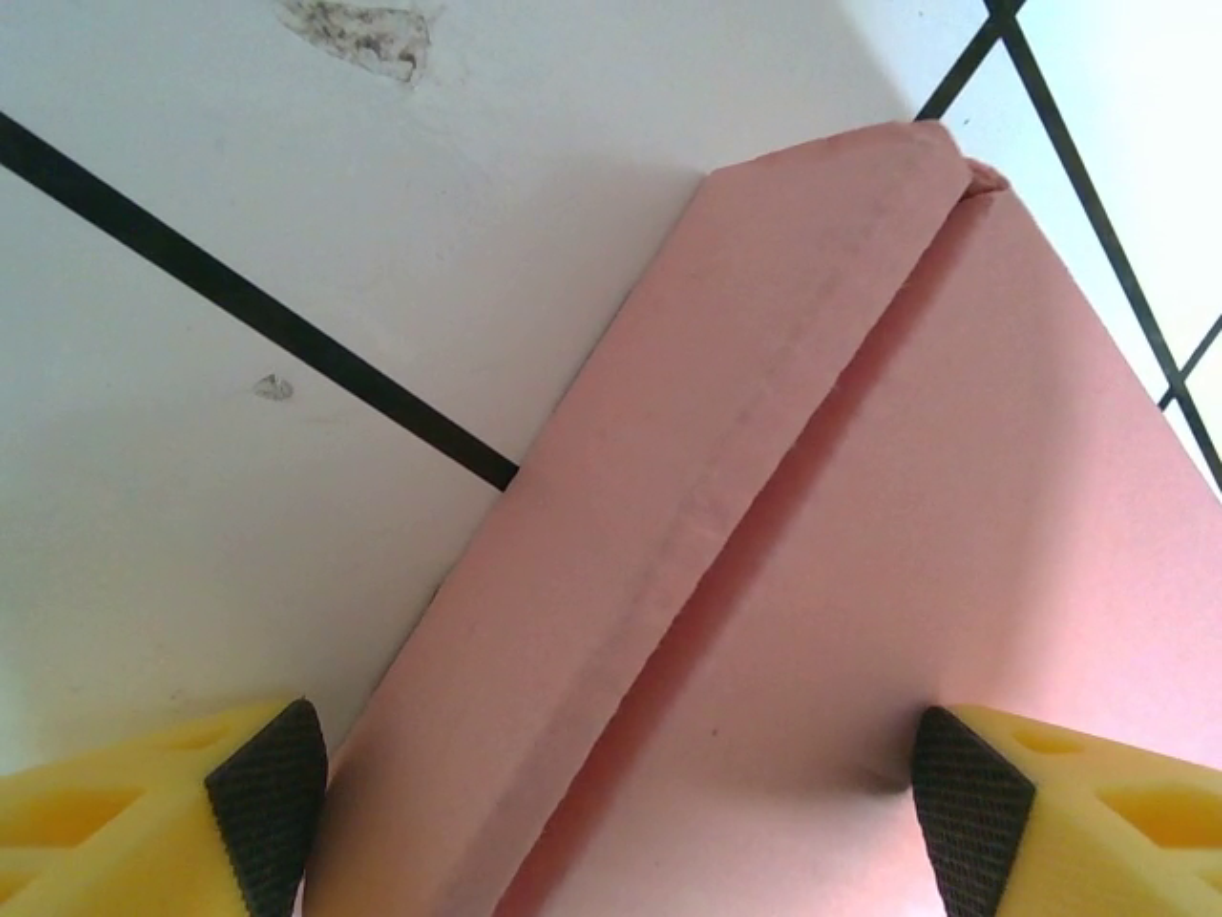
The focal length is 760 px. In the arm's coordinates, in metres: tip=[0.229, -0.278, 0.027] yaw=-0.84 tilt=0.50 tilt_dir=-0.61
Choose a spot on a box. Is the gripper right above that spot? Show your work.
Box: pixel (860, 574)
Going straight down, the gripper lands at: (618, 737)
Error right in the image ≈ 0.019 m
Error up in the image ≈ 0.026 m
Image right, in the arm's axes = (cos(yaw), sin(yaw)) = (cos(-0.84), sin(-0.84)) = (0.667, -0.745)
Image up, in the arm's axes = (-sin(yaw), cos(yaw)) = (0.745, 0.667)
Move = error right · image right + error up · image up = 0.019 · (0.667, -0.745) + 0.026 · (0.745, 0.667) = (0.032, 0.003) m
New position = tip + move = (0.229, -0.278) + (0.032, 0.003) = (0.261, -0.275) m
Distance to move = √(0.032² + 0.003²) = 0.032 m
Lined up (within 0.02 m)? 0.032 ≥ 0.02, so no
